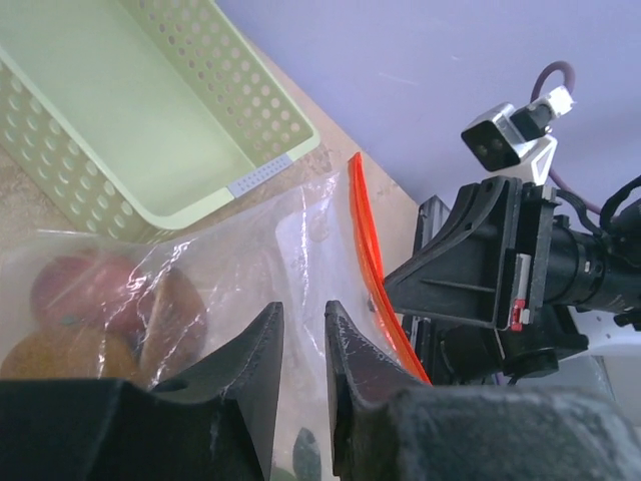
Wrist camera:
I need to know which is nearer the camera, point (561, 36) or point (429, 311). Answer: Point (429, 311).
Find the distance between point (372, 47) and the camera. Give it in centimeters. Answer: 54.3 centimeters.
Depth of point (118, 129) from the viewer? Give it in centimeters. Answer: 32.4 centimeters.
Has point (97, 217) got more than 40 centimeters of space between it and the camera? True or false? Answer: False.
